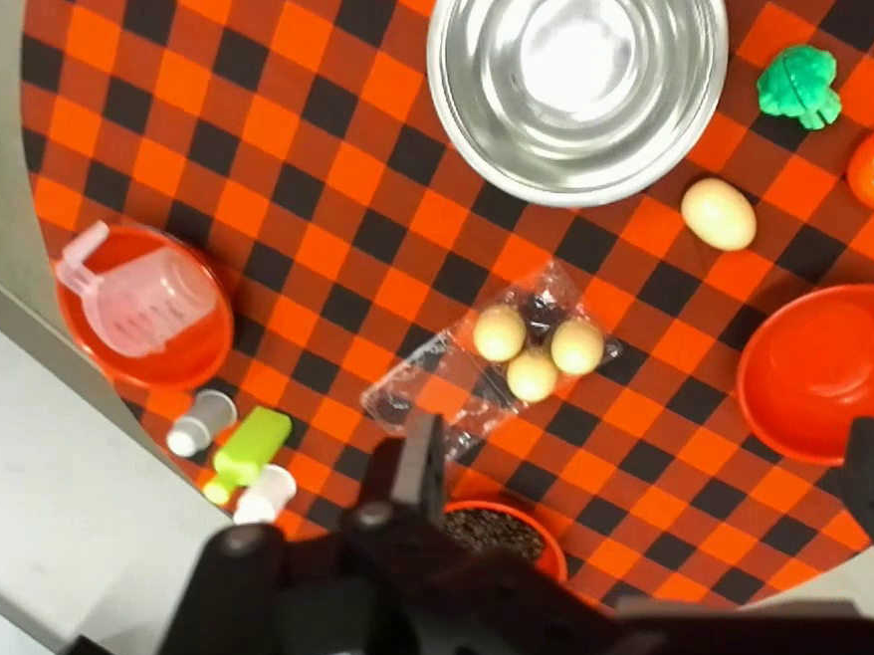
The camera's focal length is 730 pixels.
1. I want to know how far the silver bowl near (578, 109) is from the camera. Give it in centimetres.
55 cm
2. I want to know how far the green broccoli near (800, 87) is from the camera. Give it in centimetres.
50 cm
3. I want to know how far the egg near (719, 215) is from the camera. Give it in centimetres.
55 cm
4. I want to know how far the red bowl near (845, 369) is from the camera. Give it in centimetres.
63 cm
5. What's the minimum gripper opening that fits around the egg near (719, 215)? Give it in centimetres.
6 cm
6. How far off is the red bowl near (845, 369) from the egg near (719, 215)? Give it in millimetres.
197 mm
